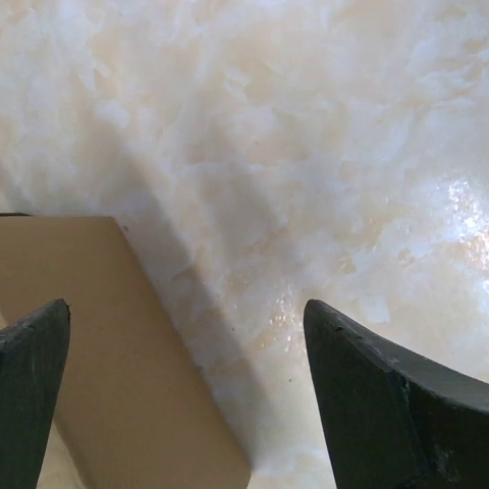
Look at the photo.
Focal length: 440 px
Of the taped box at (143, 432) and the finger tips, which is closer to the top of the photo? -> the finger tips
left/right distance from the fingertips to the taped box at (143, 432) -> 2.0 cm to the left
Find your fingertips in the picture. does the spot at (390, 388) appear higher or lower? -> lower
